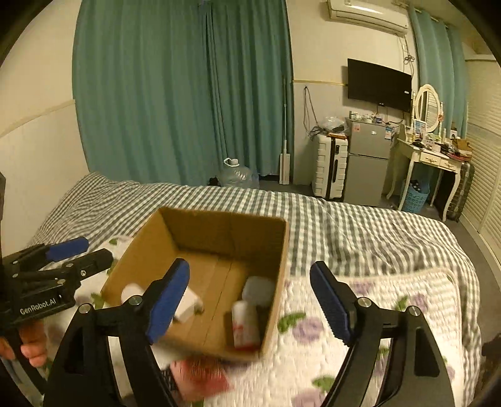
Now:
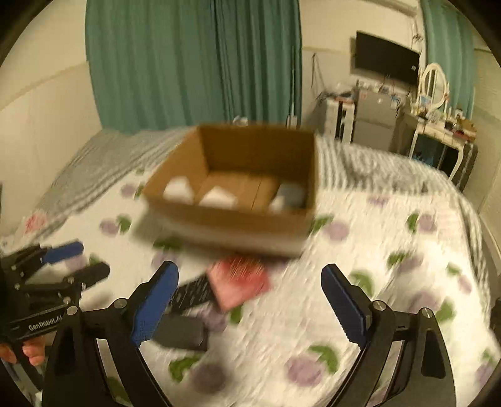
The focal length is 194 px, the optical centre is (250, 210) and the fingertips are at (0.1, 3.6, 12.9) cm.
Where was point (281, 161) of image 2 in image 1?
[250, 248]
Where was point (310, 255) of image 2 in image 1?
[274, 359]
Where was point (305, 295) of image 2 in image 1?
[264, 397]
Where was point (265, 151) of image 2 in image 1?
[232, 239]
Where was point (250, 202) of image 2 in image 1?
[216, 297]
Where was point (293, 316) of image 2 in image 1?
out of view
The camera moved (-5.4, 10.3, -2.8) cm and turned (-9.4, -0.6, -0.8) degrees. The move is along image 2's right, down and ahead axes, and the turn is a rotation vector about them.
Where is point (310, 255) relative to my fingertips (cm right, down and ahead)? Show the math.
Match in image 1: (274, 359)
Lens distortion: too large to triangulate
Depth ≈ 26.6 cm
Right of the camera ≈ 8.7 cm
Down from the camera ≈ 6.5 cm
Offset = (right, down, depth) - fingertips = (8.7, 6.5, 26.6) - (0.1, 3.6, 12.9) = (8.6, 2.9, 13.7) cm
Is that point where the fingertips would close? no
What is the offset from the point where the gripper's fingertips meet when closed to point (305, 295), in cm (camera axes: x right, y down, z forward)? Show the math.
Match in image 1: (264, 397)
Lens distortion: too large to triangulate
Depth ≈ 22.2 cm
Right of the camera ≈ 7.0 cm
Down from the camera ≈ 10.8 cm
Offset = (right, down, depth) - fingertips = (7.0, 10.8, 22.2) - (0.1, 3.6, 12.9) = (6.9, 7.2, 9.3) cm
Is that point where the fingertips would close? no
